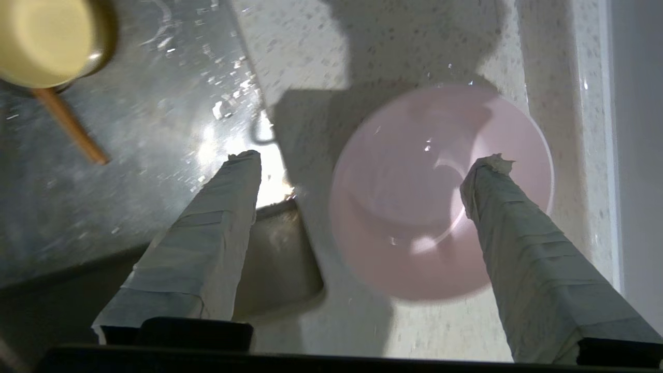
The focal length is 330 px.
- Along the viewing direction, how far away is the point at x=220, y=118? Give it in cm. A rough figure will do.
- 41 centimetres.
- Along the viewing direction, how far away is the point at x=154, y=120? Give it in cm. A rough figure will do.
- 42 centimetres.
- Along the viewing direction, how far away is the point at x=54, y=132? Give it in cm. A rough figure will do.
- 41 centimetres.
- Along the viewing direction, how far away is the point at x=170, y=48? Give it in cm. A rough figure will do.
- 40 centimetres.
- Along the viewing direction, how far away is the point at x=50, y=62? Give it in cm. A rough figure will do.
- 38 centimetres.
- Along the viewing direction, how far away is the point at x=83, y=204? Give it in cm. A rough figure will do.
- 44 centimetres.
